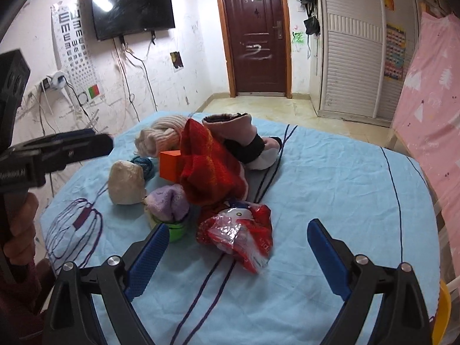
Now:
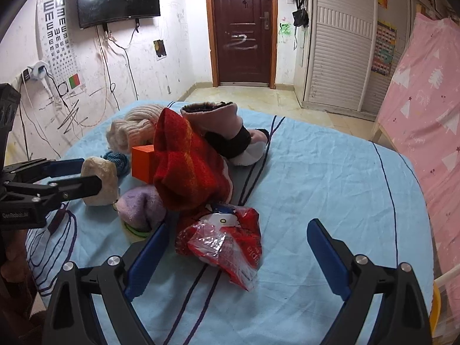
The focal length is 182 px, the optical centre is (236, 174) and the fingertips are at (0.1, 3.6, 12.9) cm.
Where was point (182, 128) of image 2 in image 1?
[204, 135]
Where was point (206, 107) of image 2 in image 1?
[224, 118]
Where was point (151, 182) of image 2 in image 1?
[177, 180]
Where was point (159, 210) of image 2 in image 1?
[183, 204]
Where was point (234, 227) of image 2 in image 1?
[248, 220]
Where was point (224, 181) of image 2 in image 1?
[240, 182]
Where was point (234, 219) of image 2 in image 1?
[249, 213]
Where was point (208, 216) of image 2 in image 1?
[226, 210]
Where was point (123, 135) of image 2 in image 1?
[152, 141]
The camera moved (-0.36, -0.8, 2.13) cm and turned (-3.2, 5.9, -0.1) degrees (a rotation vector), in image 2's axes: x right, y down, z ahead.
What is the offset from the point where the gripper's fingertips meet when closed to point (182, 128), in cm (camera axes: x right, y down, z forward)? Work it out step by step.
In image 1: (204, 135)
Lens distortion: small
Without the rotation = (204, 135) rotated by (3.2, -5.9, 0.1) degrees = (184, 123)
Parallax in y = 123 - 128 = -5 px, too small to triangulate
Depth by eye ≈ 11.9 cm
Right of the camera ≈ -3.7 cm
Down from the camera ≈ -3.2 cm
From the fingertips = (right, down, depth) - fingertips = (-3.7, -3.2, 11.9) - (0.1, 3.6, 12.9) = (-3.8, -6.8, -1.0) cm
Between the fingers? no
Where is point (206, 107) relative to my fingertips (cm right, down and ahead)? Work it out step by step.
In image 1: (224, 118)
Lens distortion: small
Without the rotation = (224, 118) rotated by (3.2, -5.9, 0.1) degrees = (205, 106)
Parallax in x = 205 - 206 = -1 px, too small to triangulate
Depth by eye ≈ 13.9 cm
Right of the camera ≈ -2.5 cm
Down from the camera ≈ -5.4 cm
From the fingertips = (right, down, depth) - fingertips = (-2.5, -5.4, 13.9) - (0.1, 3.6, 12.9) = (-2.6, -9.0, 1.0) cm
Between the fingers? no
